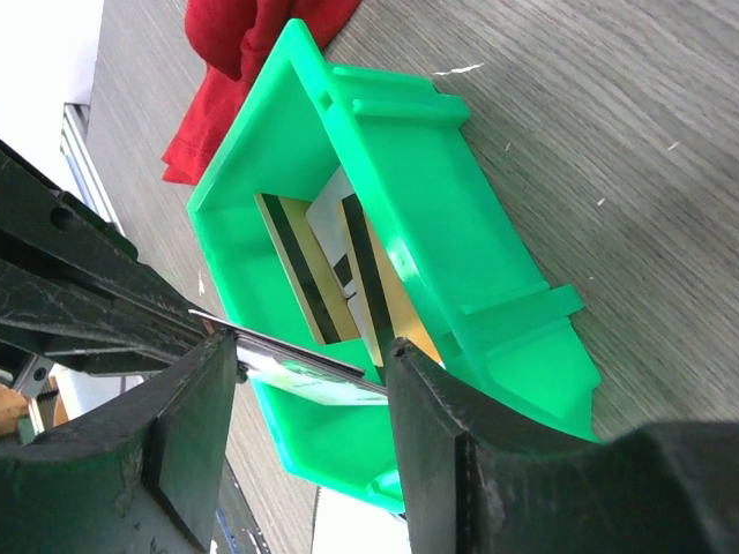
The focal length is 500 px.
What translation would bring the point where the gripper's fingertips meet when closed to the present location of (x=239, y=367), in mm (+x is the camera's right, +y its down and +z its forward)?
(-31, 14, 33)

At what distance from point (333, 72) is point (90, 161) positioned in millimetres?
558

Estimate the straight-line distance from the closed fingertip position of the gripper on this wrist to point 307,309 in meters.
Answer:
0.09

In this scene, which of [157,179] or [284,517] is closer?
[284,517]

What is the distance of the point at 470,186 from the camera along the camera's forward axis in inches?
7.83

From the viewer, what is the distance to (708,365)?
0.560ft

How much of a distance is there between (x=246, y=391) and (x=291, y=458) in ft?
0.62

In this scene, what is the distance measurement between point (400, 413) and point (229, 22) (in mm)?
233

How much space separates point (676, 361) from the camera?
0.18 m

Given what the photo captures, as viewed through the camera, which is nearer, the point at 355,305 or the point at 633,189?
the point at 633,189

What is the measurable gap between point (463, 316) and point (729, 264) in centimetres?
8.5

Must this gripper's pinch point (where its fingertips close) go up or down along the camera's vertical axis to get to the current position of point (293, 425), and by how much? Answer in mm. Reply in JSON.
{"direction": "down", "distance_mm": 48}

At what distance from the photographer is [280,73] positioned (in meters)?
0.18

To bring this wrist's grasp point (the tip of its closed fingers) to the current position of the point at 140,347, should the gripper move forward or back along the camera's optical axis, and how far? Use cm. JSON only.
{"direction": "forward", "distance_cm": 1.9}

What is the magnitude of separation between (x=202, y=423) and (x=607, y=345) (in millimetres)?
153

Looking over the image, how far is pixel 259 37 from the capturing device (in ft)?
0.83

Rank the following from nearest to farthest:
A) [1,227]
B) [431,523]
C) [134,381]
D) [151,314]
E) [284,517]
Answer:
[431,523], [1,227], [151,314], [284,517], [134,381]

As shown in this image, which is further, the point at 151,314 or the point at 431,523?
the point at 151,314

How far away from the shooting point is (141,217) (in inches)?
19.84

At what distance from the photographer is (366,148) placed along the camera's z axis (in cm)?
15.9

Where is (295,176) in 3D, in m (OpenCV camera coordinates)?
(-0.037, -0.049, 0.243)

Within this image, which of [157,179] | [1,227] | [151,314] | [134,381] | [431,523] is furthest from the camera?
[134,381]

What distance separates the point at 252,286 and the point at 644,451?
0.22 m

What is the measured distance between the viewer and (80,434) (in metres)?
0.07

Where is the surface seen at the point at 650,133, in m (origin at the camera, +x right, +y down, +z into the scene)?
(0.092, -0.047, 0.173)

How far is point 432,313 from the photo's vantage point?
5.76 inches

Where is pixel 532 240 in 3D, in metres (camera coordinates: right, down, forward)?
(0.064, -0.014, 0.206)
